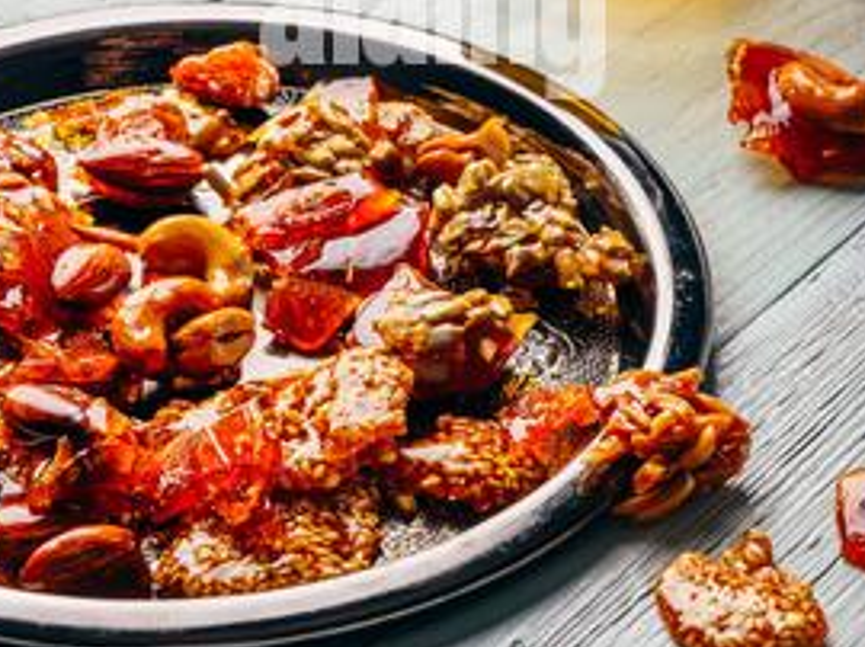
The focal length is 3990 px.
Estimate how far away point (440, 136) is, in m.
0.76
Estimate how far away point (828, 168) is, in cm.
76.0
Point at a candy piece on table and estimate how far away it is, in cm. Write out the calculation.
Position in the image: (741, 610)
Edges: (658, 584), (824, 635)
Span in the image = √((824 − 658)² + (635 − 584)²) = 174 px
Physical span ≈ 2.9 cm
Distance from the camera = focal length × physical span ÷ span in the image = 3990 × 2.9 ÷ 174 = 66.5 cm
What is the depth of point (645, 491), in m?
0.68
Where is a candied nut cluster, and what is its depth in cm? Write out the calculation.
Position in the image: (277, 546)
Edges: (155, 578), (379, 520)
Span in the image = √((379 − 155)² + (578 − 520)²) = 231 px
Physical span ≈ 3.9 cm
Distance from the camera = focal length × physical span ÷ span in the image = 3990 × 3.9 ÷ 231 = 67.4 cm
